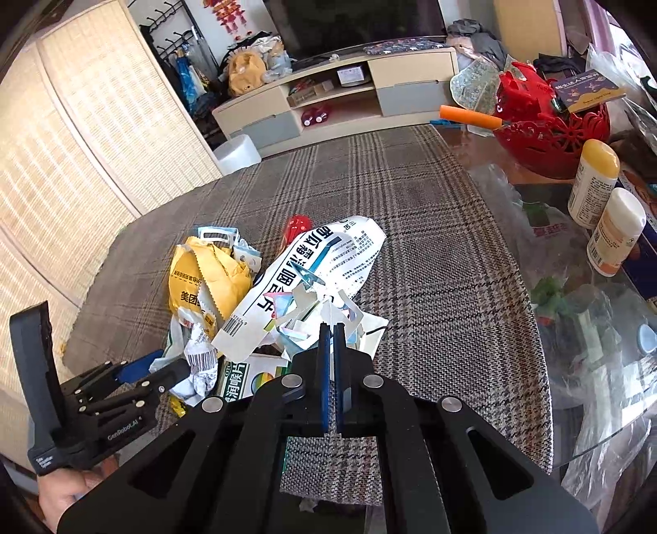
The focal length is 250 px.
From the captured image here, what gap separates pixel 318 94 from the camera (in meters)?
1.249

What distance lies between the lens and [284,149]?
1.459 metres

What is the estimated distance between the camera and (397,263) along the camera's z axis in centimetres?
23.6

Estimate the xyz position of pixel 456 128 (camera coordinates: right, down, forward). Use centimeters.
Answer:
(73.0, -80.4, 114.0)

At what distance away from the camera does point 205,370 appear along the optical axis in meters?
0.179

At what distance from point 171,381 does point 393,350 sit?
7.01 inches

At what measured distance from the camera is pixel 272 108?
124.6 centimetres

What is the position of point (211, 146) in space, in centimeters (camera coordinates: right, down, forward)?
(-89.9, -95.8, 163.6)

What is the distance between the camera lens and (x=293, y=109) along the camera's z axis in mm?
1283

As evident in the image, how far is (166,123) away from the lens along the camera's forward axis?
0.817 meters

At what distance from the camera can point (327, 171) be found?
0.384 metres

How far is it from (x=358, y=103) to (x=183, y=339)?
5.568 ft

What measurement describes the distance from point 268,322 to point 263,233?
19.2 centimetres

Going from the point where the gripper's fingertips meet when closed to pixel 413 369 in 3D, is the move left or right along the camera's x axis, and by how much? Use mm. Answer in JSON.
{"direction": "right", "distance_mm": 63}

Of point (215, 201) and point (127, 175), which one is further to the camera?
point (127, 175)

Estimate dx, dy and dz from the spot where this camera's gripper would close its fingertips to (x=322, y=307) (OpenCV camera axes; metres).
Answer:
(-0.005, -0.008, 0.064)

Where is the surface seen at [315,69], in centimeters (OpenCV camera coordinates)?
(-6.7, -110.6, 106.8)

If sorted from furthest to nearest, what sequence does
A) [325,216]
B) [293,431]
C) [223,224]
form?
[223,224]
[325,216]
[293,431]

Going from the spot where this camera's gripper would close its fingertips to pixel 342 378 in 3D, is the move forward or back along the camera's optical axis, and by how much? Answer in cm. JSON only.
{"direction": "back", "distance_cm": 4.9}

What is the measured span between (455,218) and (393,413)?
24.0 centimetres

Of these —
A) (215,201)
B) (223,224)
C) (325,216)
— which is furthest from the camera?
(215,201)

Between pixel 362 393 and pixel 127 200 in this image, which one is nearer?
pixel 362 393

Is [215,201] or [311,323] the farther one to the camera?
[215,201]

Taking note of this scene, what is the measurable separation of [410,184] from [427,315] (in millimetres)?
183

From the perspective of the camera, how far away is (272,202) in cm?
37.9

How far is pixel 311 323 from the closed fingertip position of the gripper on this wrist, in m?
0.054

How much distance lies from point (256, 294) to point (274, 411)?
0.133 meters
